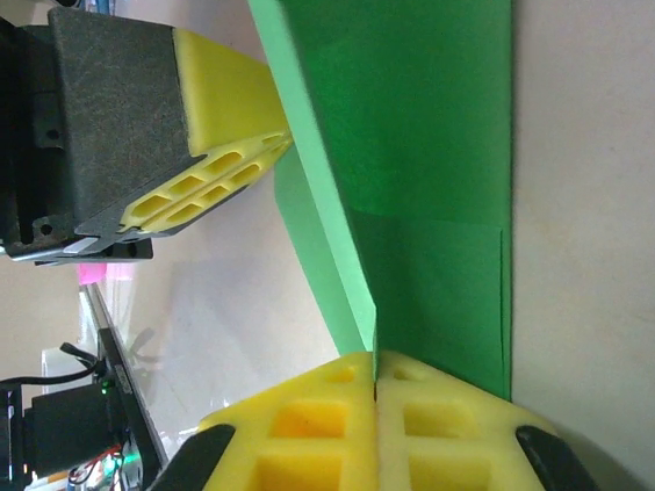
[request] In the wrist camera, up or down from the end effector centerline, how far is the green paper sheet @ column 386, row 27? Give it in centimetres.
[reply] Up by 6.4 centimetres.
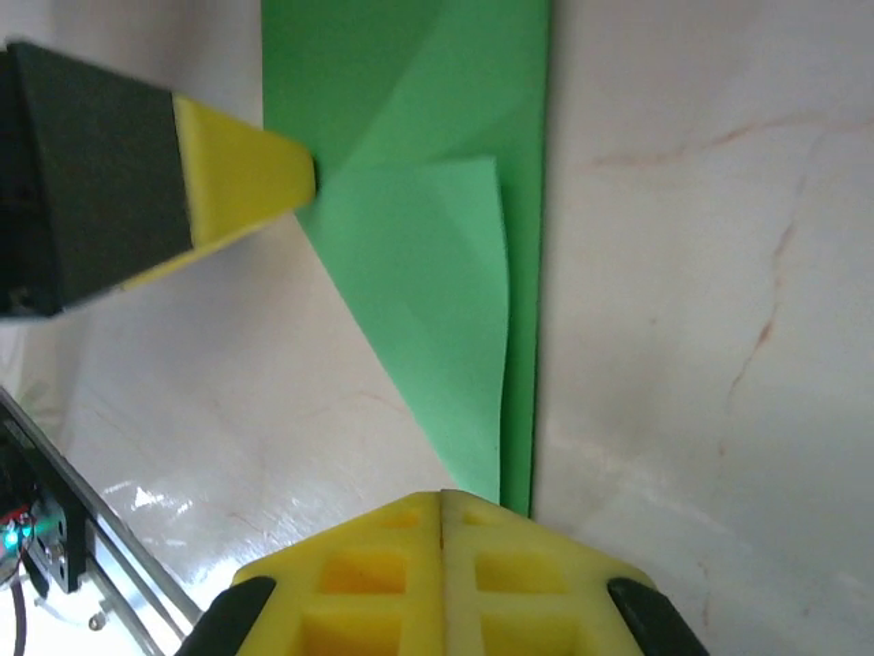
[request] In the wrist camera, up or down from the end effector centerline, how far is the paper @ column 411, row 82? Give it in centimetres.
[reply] Up by 6.7 centimetres.
